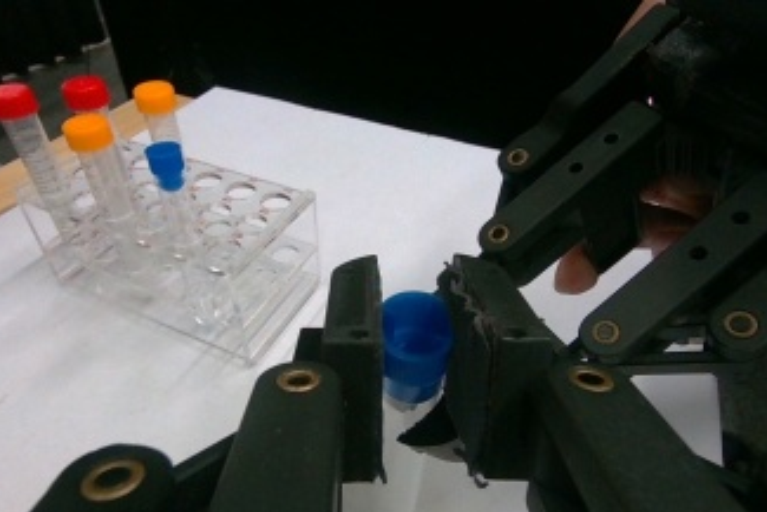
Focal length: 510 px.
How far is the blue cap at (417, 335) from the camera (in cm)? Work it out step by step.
Real span ≈ 2.2 cm
Opposite edges: (417, 291), (417, 402)
Span in the image = 402 - 291 = 111 px
Distance = focal length * real span / span in the image = 510 * 2.2 / 111 = 10.1 cm
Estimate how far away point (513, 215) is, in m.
0.13
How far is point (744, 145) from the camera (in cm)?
10.8
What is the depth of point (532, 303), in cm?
33.4
